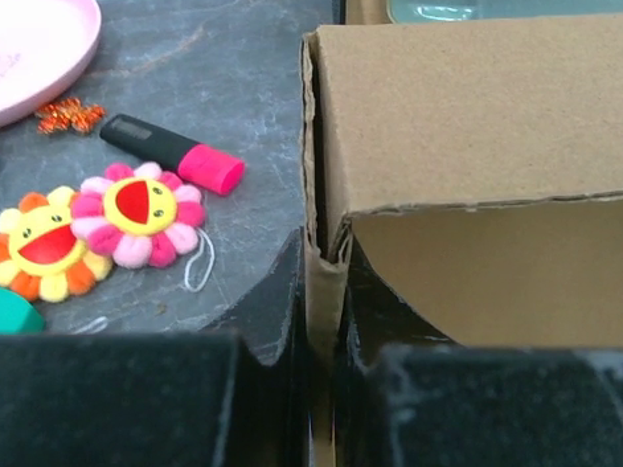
The flower-shaped toy located at (136, 216): which way does the box located at (537, 175) have to move to get there, right or left? -> left
Is the flower-shaped toy located at (136, 216) less than 28 millimeters in width? -> No.
Thinking about the box located at (537, 175), would the flower-shaped toy located at (136, 216) need to go farther away from the camera or closer to the camera to end up in the same spot? -> closer
